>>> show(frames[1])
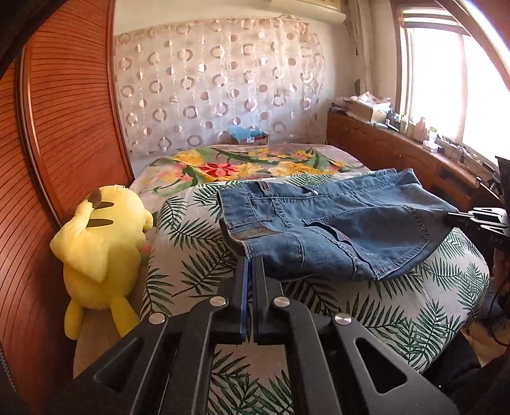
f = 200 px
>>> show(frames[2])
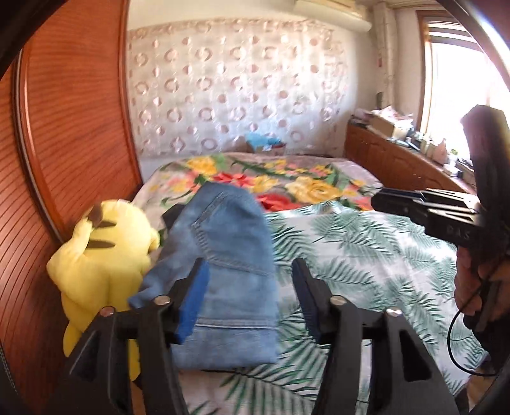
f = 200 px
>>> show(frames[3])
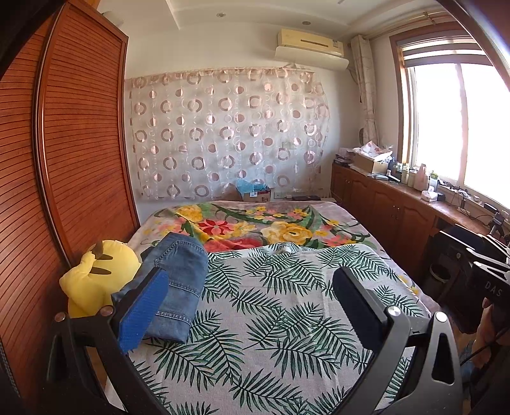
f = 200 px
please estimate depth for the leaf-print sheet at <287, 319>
331 millimeters
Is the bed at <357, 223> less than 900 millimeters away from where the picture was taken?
nope
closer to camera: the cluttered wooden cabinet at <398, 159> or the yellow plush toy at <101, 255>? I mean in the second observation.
the yellow plush toy
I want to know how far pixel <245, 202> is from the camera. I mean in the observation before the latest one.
284 millimeters
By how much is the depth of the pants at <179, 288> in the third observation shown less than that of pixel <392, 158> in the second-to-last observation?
1011 millimeters
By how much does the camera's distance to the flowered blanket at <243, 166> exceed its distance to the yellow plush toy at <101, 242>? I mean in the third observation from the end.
789 millimeters
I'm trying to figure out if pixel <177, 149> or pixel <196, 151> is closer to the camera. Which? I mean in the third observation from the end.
pixel <196, 151>
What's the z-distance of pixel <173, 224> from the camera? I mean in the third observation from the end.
324 millimeters
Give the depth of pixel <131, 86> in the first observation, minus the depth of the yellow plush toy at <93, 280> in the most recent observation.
946 millimeters
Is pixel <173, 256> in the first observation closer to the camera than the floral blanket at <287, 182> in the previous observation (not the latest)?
yep
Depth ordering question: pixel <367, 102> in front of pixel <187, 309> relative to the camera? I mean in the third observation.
nope
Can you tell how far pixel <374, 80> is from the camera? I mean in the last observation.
1463 millimeters
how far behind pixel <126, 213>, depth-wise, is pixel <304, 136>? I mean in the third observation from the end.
1567 millimeters
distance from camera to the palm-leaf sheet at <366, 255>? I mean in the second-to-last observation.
296 millimeters
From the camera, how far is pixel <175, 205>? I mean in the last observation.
2112 millimeters
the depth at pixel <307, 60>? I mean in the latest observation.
1549 millimeters
